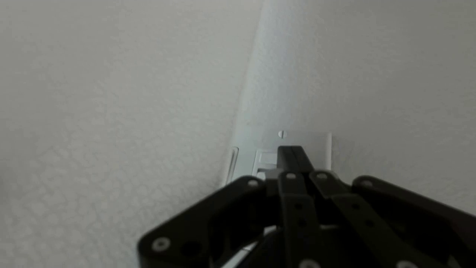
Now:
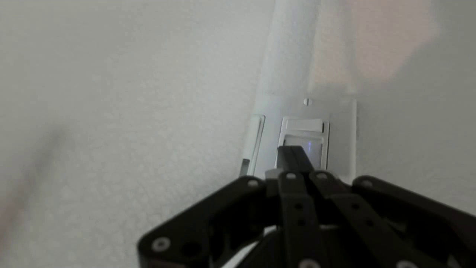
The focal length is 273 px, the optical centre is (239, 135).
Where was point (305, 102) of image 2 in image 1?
[279, 134]
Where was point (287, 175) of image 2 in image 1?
on the gripper
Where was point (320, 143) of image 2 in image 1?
hidden
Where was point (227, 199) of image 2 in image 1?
on the gripper
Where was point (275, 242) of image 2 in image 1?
on the gripper
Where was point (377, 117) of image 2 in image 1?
[351, 150]
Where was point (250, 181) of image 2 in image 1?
on the gripper
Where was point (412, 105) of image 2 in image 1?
[386, 139]
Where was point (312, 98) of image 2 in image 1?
[287, 129]
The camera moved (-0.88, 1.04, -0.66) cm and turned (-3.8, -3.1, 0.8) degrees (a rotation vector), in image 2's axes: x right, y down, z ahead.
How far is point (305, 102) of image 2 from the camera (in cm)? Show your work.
In image 1: (279, 134)
Lens distortion: small
With the camera's turn undone = (279, 134) rotated by (3.8, 3.1, -0.8) degrees = (294, 115)
Shift in y = 115 − 102 = 13 px
Pixels from centre = 115 − 135 = -20 px
Depth = (focal length × move down − pixels from centre × move ahead) / shift = (273 × 1.04 − (-20) × (-0.66)) / 13 = (283.92 − 13.2) / 13 = 270.72 / 13 = 20.8 cm
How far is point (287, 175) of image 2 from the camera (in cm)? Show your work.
In image 1: it moves with the camera, so can't triangulate
Depth by eye ≈ 12.7 cm
